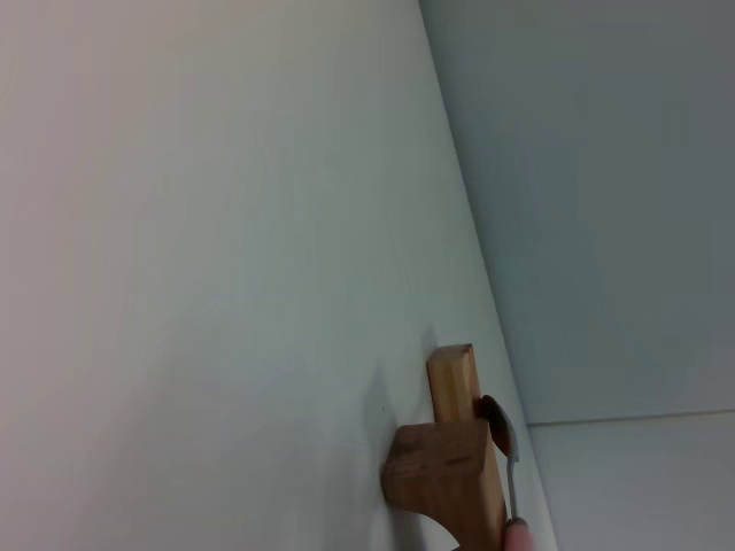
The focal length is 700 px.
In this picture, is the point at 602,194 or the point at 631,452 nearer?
the point at 602,194

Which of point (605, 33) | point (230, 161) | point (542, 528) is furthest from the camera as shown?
point (542, 528)

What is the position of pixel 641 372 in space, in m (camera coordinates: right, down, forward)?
(0.231, 0.077, 0.578)

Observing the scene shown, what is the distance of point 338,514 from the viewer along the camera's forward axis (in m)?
0.17

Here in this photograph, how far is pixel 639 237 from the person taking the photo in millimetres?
495

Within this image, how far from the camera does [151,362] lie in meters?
0.10

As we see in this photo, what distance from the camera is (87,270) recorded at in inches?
3.67

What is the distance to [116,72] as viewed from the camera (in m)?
0.11

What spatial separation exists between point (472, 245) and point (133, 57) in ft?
1.24

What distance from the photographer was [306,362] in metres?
0.16

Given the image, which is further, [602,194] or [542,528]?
[542,528]

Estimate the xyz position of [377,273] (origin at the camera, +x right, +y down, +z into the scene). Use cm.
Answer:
(0.6, -0.1, 23.1)

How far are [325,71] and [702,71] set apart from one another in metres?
0.30

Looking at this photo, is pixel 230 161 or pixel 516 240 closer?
pixel 230 161

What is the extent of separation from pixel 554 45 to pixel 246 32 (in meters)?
0.31

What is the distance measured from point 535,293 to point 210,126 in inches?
17.40

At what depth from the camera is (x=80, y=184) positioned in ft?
0.31

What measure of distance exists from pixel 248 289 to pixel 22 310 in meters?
0.06

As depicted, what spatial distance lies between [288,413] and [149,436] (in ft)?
0.16

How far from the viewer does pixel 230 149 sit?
139 millimetres

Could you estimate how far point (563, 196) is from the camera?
0.48 m

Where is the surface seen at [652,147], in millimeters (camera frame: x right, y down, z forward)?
(187, -84, 450)

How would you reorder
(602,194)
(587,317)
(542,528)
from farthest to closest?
(542,528) > (587,317) > (602,194)
